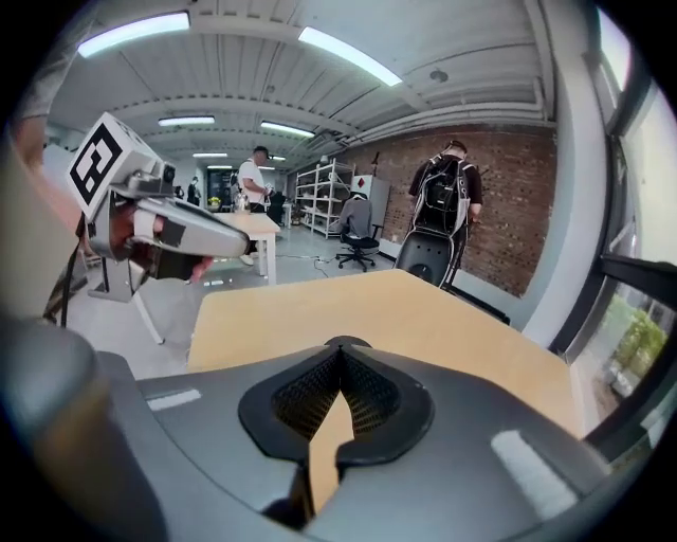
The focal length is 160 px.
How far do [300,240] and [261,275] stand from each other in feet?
6.454

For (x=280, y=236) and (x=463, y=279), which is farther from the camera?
(x=280, y=236)

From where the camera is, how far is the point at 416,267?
3.348 feet

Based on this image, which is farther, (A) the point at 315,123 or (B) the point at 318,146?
(B) the point at 318,146

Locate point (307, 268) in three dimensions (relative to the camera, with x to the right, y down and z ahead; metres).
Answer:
(-0.476, 0.015, 2.382)

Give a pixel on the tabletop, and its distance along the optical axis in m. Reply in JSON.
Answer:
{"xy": [423, 317], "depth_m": 0.316}

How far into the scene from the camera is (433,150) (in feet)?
6.904

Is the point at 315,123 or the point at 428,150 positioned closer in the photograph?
the point at 428,150

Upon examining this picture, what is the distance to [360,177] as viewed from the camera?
2812mm

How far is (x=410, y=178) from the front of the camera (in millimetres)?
2591

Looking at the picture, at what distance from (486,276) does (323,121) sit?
4.403 metres

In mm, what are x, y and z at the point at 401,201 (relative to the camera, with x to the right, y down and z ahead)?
(1213, -1274, 2861)

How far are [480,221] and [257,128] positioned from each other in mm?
5729

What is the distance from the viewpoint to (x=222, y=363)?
169 mm

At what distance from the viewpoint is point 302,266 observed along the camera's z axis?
242.6 centimetres

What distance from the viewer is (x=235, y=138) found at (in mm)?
3854

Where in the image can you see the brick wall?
(510, 212)

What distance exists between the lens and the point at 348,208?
7.971ft

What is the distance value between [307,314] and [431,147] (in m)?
3.237
